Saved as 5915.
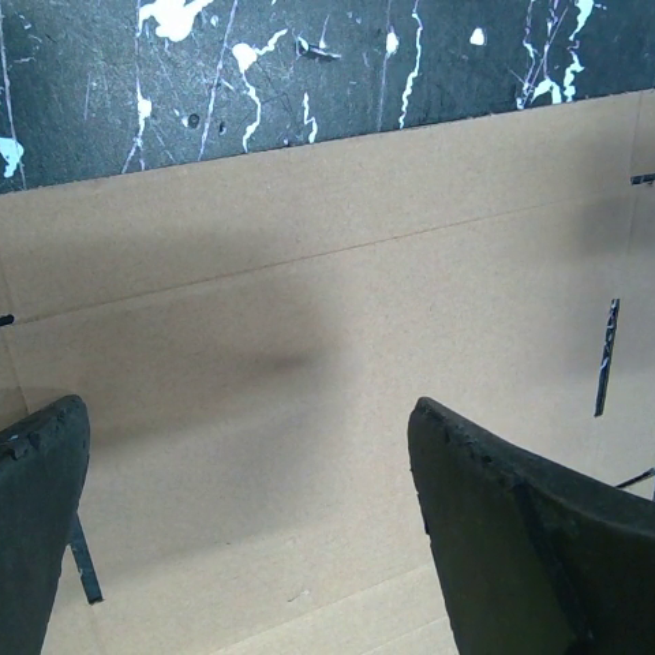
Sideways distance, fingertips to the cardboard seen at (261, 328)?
Right by 0.4 cm.
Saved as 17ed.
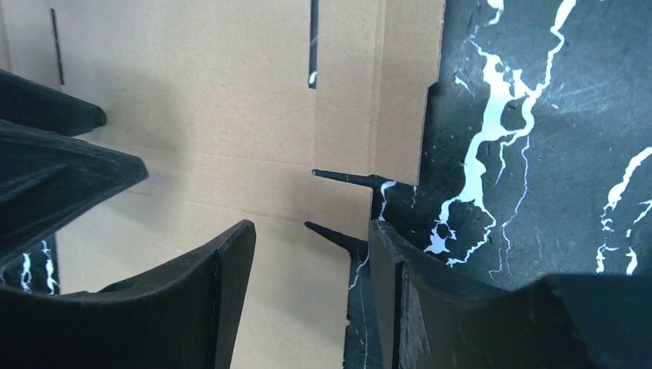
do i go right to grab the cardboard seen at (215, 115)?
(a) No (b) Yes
a
